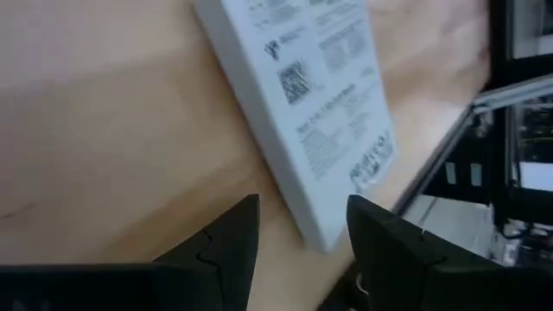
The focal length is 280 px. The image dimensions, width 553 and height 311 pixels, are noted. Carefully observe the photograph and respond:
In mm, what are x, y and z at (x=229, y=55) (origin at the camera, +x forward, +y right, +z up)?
(95, -17, 35)

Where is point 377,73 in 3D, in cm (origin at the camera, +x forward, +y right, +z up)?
(15.3, 5.4, 4.6)

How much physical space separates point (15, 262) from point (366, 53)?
0.505 ft

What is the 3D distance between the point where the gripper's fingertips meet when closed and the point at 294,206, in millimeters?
16

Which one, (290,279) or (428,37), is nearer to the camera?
(290,279)

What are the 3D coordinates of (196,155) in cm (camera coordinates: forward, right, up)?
(9.6, -2.8, 0.1)

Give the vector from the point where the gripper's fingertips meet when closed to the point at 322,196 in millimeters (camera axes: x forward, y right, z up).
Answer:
(17, 10, 2)

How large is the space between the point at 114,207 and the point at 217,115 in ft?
0.144

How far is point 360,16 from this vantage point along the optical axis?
0.138 m

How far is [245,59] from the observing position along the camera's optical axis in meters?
0.094

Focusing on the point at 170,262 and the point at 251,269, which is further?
the point at 251,269

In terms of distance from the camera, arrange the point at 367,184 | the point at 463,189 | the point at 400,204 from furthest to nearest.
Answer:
the point at 463,189, the point at 400,204, the point at 367,184

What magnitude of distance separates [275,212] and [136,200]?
0.060 meters

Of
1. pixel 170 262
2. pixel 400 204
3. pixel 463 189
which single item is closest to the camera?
pixel 170 262

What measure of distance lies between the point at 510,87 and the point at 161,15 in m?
0.471

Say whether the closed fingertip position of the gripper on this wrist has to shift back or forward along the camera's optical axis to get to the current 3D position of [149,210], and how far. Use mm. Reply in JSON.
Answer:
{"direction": "back", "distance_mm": 23}

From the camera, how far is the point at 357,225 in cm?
9.4

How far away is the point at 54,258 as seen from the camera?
0.070 metres

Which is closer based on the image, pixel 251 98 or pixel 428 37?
pixel 251 98

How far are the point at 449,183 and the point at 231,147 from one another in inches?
22.53

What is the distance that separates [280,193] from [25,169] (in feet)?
0.286

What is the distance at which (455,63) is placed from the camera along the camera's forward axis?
0.306 metres

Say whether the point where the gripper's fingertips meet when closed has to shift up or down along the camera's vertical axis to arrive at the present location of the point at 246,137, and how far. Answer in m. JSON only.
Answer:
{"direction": "up", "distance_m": 0.027}

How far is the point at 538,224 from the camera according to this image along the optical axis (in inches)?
19.28

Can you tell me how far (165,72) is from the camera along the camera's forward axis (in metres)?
0.086

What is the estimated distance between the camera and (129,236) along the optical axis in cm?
8.2

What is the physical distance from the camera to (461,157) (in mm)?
517
